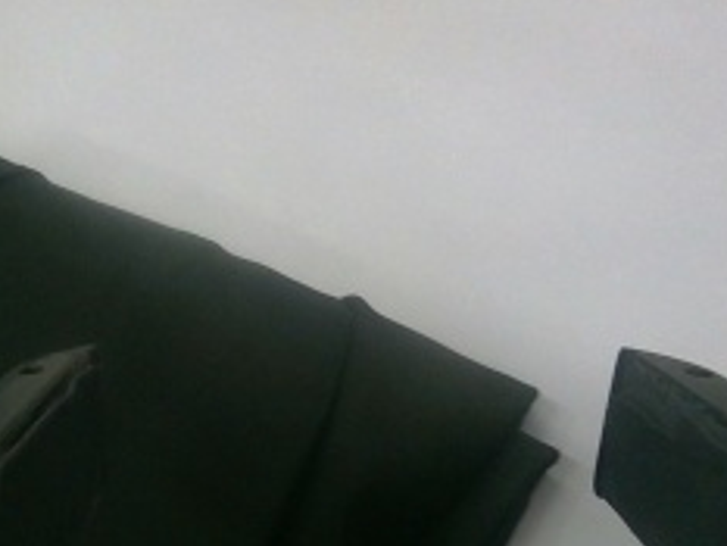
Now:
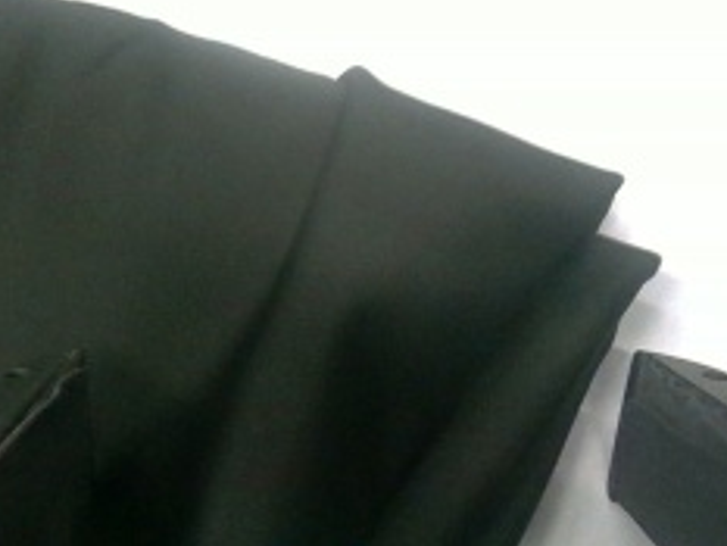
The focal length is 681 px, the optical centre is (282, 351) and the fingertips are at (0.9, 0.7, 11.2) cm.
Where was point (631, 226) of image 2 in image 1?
[539, 429]
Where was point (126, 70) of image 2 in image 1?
[196, 282]
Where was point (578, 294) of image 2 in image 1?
[510, 470]
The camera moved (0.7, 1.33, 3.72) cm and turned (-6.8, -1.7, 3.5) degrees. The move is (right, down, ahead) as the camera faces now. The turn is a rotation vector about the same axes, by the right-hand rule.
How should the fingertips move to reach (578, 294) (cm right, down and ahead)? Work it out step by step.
Same point in image 1: (510, 470)
Lens distortion: small
Without the rotation = (510, 470) rotated by (6.8, 1.7, -3.5) degrees = (534, 374)
Parallax in y = 374 - 294 = 80 px
Pixels from centre = 374 - 351 = 23 px
Depth = (focal length × move down - pixels from centre × move ahead) / parallax = (681 × 1.33 - 23 × 3.72) / 80 = (905.73 - 85.56) / 80 = 820.17 / 80 = 10.3 cm
Right of the camera = (x - centre x) × depth / focal length = (578 - 282) × 10.3 / 681 = 4.5 cm
Down from the camera = (y - centre y) × depth / focal length = (294 - 351) × 10.3 / 681 = -0.9 cm
From the fingertips = (right, down, depth) - fingertips = (4.5, -0.9, 10.3) - (0.9, 0.7, 11.2) = (3.6, -1.6, -0.9) cm
Between the fingers? maybe
